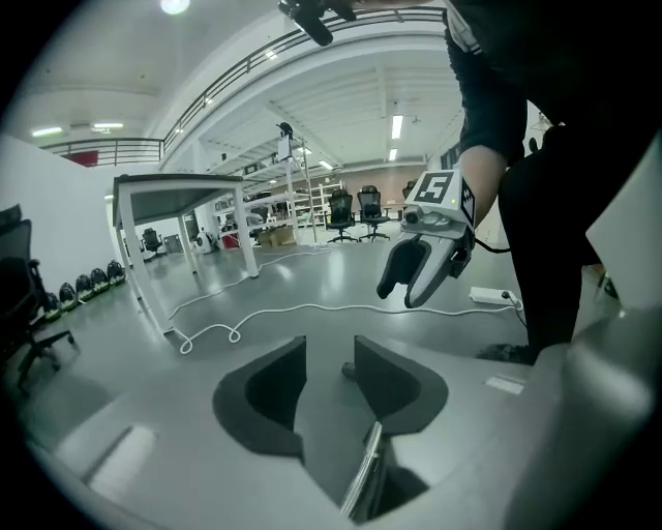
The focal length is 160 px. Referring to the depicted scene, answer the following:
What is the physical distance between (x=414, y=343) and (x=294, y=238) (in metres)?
2.417

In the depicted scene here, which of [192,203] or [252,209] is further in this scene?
[252,209]

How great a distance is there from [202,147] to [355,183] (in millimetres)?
5231

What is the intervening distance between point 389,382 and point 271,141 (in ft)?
9.010

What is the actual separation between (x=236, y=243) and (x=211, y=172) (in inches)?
62.87

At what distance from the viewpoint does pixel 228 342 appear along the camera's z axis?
54.1 centimetres

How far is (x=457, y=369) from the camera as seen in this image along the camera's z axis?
12.53 inches

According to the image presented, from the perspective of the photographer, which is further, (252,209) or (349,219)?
(349,219)

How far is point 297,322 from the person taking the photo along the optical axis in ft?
2.132

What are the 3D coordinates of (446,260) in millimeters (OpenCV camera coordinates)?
(143, -1, 167)

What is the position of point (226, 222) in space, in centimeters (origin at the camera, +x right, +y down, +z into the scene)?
(-215.3, -80.8, 281.8)

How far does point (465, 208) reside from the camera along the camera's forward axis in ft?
0.529

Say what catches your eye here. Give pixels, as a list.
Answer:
- tube (362, 475)
- white table (186, 190)

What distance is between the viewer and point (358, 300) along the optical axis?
756 millimetres

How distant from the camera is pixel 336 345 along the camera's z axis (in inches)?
20.16

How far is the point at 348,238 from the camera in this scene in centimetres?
329.2

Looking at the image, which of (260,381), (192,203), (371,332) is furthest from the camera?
(192,203)

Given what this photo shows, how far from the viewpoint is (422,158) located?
5022mm
